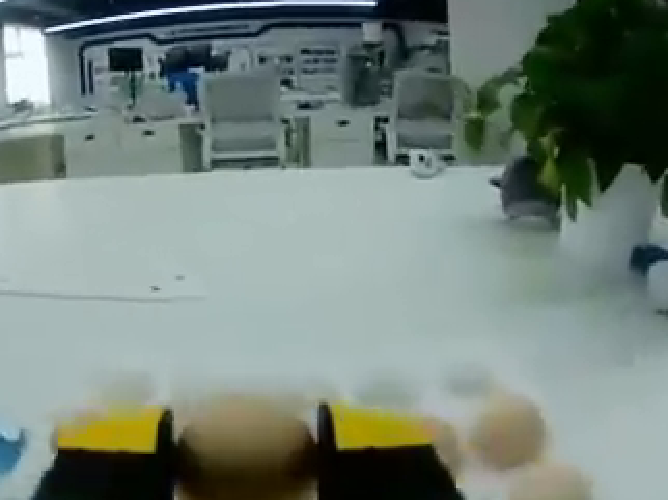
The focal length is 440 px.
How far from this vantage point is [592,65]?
36.8cm

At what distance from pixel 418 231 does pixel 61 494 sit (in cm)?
56.4

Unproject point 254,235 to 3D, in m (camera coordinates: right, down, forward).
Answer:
(-0.106, -0.019, 0.573)

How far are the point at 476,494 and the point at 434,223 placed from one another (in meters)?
0.49

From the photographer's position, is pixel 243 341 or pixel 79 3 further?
pixel 79 3

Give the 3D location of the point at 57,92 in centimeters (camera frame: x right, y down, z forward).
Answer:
(-372.9, -213.5, 477.5)

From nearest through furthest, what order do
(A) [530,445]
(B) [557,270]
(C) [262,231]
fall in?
(A) [530,445], (B) [557,270], (C) [262,231]

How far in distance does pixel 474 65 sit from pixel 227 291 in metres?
3.20

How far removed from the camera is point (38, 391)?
0.813 feet

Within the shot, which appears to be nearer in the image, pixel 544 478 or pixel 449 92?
pixel 544 478

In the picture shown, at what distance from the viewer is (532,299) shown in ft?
1.33

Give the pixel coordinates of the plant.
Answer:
[625, 96]

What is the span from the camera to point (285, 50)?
5.28m

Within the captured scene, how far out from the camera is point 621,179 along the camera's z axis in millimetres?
406

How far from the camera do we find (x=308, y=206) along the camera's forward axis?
69.8 centimetres

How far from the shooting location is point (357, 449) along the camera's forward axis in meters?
0.09

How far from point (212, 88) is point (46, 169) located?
6.015ft

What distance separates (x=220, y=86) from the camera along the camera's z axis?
2264mm
